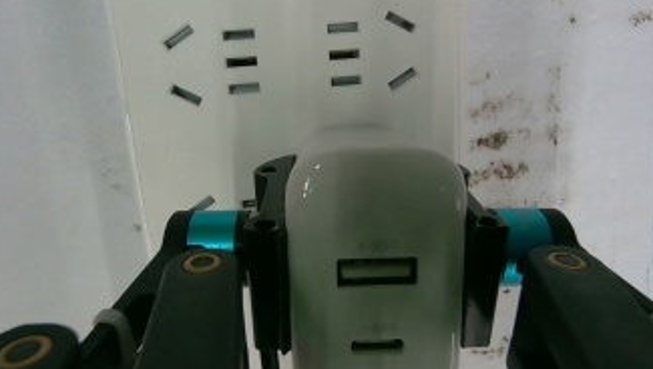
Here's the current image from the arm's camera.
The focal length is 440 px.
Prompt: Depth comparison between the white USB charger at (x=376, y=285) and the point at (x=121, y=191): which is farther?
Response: point at (x=121, y=191)

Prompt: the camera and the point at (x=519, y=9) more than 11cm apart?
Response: yes

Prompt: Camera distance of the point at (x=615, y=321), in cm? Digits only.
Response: 6.0

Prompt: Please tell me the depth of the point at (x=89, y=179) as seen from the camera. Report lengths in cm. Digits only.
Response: 13.6

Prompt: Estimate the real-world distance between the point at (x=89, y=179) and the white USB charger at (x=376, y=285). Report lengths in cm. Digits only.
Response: 10.3

